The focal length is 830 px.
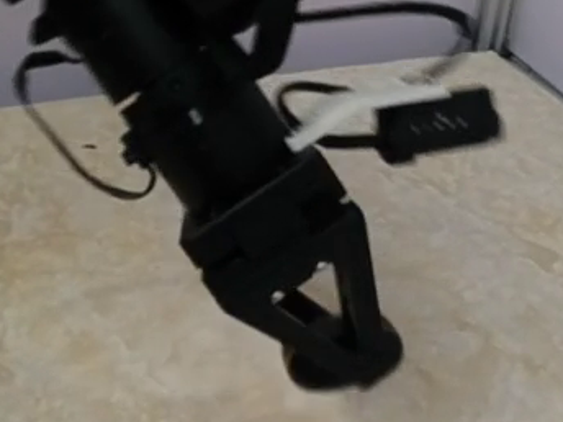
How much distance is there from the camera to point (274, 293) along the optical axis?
33.3cm

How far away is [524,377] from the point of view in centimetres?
51.3

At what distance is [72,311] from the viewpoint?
20.92 inches

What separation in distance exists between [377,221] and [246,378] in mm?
194

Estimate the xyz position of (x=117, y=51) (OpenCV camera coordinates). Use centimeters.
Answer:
(-6.5, -6.2, 32.1)

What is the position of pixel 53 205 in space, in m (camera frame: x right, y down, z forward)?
(-0.173, -0.003, 0.622)

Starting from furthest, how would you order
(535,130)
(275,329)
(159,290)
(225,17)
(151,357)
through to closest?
(535,130)
(159,290)
(151,357)
(275,329)
(225,17)

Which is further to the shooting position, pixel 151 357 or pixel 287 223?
pixel 151 357

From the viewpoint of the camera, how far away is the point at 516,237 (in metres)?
0.63

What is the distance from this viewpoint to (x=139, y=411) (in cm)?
47.0

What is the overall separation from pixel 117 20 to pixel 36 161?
37.8 cm

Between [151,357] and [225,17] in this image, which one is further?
[151,357]

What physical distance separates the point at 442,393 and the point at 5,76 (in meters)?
0.51

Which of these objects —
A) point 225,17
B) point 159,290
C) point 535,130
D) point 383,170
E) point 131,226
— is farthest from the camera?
point 535,130

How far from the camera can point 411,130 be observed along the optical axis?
1.159ft

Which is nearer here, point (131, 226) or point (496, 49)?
point (131, 226)

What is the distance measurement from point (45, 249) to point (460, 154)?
14.52 inches

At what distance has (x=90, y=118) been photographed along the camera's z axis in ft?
2.40

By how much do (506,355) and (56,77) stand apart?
0.50 meters

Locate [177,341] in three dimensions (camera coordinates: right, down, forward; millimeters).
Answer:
(-65, 81, 518)

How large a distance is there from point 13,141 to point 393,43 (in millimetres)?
453

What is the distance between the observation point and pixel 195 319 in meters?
0.54

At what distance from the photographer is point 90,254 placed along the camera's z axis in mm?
579
